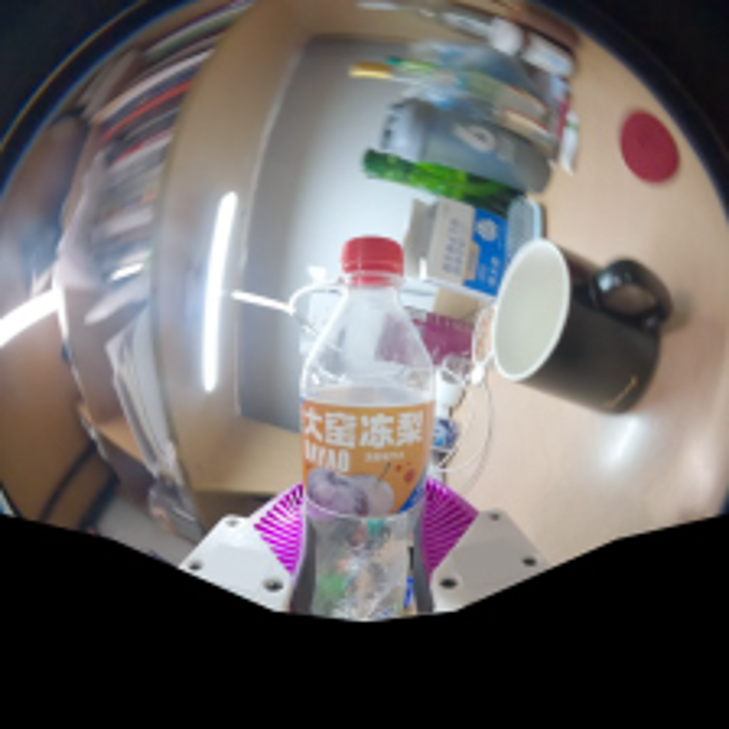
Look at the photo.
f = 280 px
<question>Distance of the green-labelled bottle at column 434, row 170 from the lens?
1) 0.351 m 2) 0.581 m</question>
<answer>1)</answer>
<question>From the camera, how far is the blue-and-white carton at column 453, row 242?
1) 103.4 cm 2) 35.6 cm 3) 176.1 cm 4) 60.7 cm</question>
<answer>2)</answer>
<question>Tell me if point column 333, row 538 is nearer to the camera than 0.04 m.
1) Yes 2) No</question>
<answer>2)</answer>
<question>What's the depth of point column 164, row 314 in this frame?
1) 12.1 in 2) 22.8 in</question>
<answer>1)</answer>
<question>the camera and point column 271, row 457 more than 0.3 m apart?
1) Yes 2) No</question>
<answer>1)</answer>
